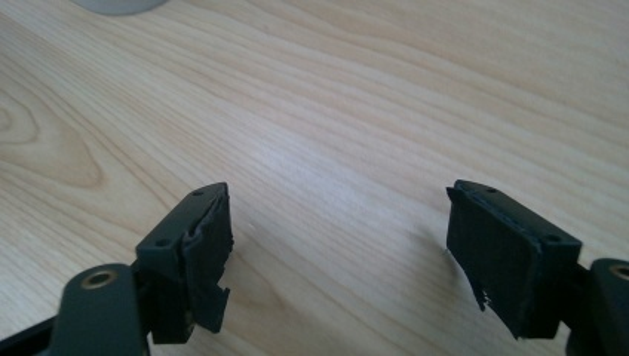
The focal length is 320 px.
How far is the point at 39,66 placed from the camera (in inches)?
5.68

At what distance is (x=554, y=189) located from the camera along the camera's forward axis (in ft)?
0.395

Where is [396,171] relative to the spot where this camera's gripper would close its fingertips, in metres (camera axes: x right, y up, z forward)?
(0.022, 0.009, 0.009)

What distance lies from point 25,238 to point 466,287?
14.6cm

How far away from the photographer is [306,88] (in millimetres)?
141

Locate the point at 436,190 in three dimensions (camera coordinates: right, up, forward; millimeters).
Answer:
(45, -5, 119)

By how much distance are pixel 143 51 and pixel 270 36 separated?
6.0 centimetres

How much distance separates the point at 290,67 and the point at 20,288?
12.6 cm

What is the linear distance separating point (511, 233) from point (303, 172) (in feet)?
0.231

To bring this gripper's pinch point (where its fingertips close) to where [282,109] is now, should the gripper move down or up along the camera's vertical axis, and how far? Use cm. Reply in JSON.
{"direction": "up", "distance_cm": 3.5}

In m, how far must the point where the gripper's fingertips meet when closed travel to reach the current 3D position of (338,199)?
0.003

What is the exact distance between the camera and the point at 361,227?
0.362 ft

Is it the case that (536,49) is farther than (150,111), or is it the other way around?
(536,49)

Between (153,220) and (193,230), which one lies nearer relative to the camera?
(193,230)

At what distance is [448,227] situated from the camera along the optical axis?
11.2cm

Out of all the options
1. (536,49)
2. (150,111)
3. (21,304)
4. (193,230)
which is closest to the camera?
(193,230)

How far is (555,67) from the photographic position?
0.493 ft

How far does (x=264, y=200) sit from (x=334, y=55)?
0.262 feet

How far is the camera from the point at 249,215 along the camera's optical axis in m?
0.112

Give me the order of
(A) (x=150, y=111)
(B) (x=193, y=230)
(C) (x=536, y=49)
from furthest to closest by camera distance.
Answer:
(C) (x=536, y=49)
(A) (x=150, y=111)
(B) (x=193, y=230)

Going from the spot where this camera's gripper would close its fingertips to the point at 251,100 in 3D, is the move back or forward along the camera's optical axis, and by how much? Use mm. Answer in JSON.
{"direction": "forward", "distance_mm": 24}

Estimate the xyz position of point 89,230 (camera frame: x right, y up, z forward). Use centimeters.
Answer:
(-7.5, -1.8, 10.7)

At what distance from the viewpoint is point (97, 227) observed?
4.24 inches

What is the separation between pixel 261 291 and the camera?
0.329 feet

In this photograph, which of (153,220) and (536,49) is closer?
(153,220)

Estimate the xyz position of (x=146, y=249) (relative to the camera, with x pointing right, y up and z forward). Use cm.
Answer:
(-3.2, -1.4, 6.2)
